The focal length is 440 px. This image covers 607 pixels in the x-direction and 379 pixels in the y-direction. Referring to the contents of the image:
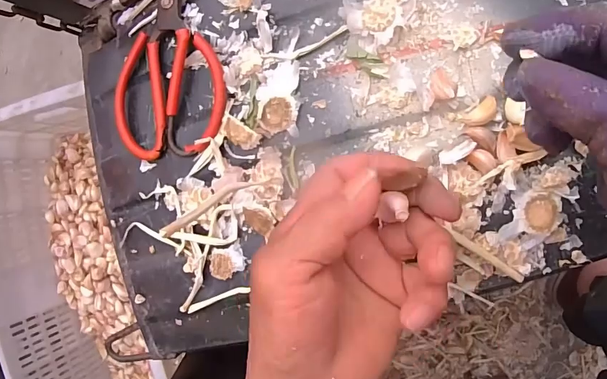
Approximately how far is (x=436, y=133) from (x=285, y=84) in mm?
108

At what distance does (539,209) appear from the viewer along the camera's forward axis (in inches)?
10.23

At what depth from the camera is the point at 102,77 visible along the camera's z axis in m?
0.352

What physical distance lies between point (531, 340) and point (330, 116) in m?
0.572

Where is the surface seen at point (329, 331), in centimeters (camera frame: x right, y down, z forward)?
(1.0, 6.0, 18.1)

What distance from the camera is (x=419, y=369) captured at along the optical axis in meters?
0.663

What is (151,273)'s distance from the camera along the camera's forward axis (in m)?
0.348

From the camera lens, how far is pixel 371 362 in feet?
0.627

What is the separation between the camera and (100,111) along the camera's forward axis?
13.83 inches

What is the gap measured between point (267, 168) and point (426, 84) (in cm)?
12.2

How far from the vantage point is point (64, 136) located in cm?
72.6

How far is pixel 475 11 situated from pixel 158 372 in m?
0.476

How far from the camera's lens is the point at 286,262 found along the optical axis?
0.175 m

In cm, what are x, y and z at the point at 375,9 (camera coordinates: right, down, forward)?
(4.5, -12.2, 27.9)

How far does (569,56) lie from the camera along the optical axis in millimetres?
146

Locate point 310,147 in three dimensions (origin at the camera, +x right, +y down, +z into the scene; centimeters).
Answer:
(0.4, -2.9, 30.5)
